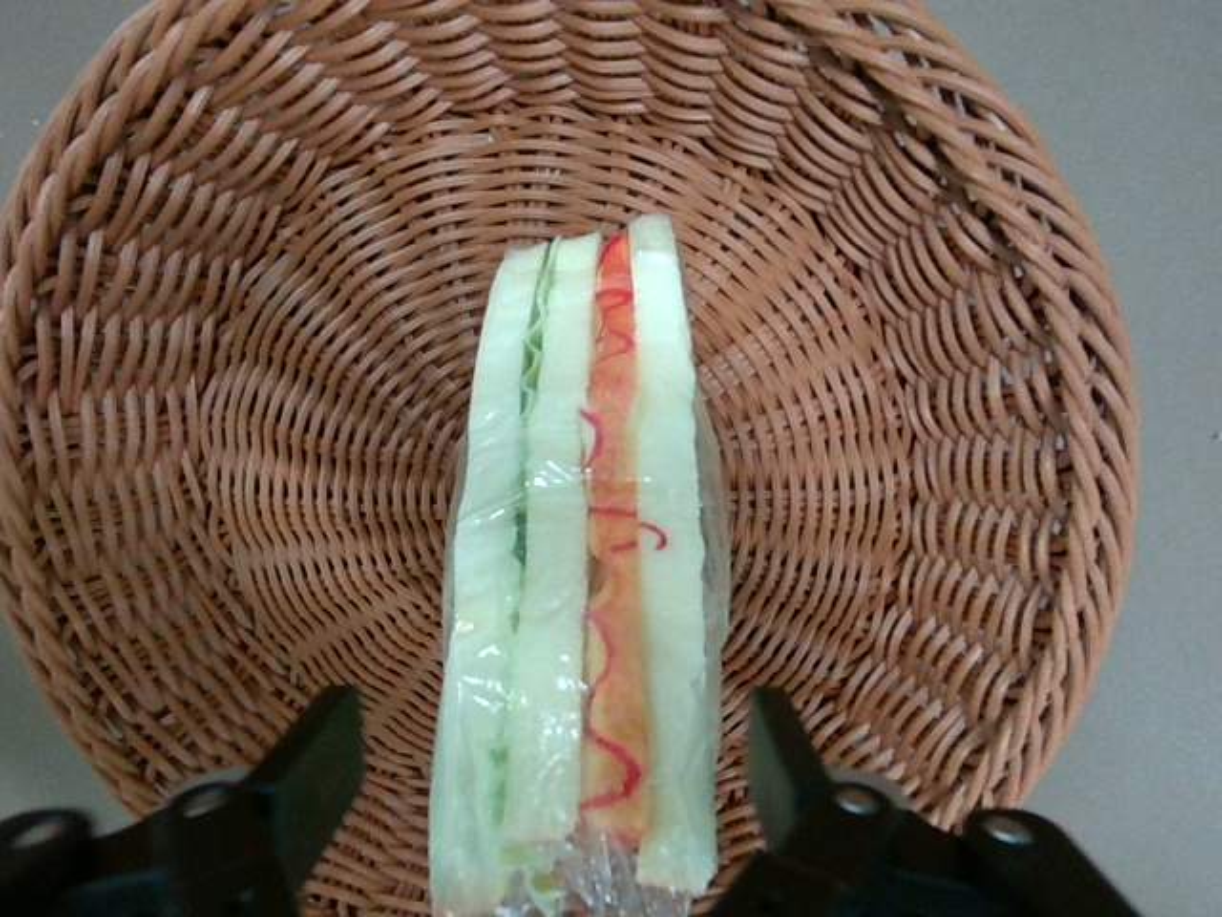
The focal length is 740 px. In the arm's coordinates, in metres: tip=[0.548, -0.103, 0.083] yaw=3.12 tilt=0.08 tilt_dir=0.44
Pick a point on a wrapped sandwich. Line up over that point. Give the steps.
Wrapped sandwich: at (573, 574)
Where the gripper would land: (561, 705)
Gap right in the picture: about 0.006 m
Gap up in the picture: about 0.037 m
Picture right, in the arm's axes = (cos(yaw), sin(yaw)) = (cos(3.12), sin(3.12)) = (-1.000, 0.022)
Picture up, in the arm's axes = (-sin(yaw), cos(yaw)) = (-0.022, -1.000)
Move = gap right * picture right + gap up * picture up = 0.006 * (-1.000, 0.022) + 0.037 * (-0.022, -1.000) = (-0.007, -0.037) m
New position = tip + move = (0.548, -0.103) + (-0.007, -0.037) = (0.541, -0.140) m
Distance to move = sqrt((-0.007)^2 + (-0.037)^2) = 0.038 m
Lined up before the move (within 0.02 m)? 0.038 >= 0.02, so no
